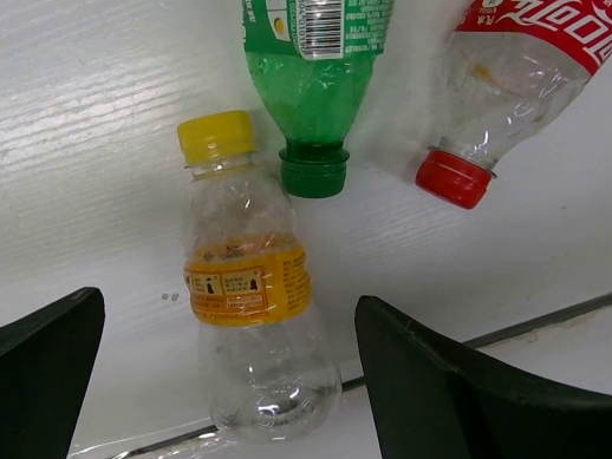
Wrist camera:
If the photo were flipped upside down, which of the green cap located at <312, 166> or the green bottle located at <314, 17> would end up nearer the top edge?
the green cap
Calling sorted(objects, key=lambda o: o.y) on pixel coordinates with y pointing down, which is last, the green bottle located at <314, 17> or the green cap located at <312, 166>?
the green cap
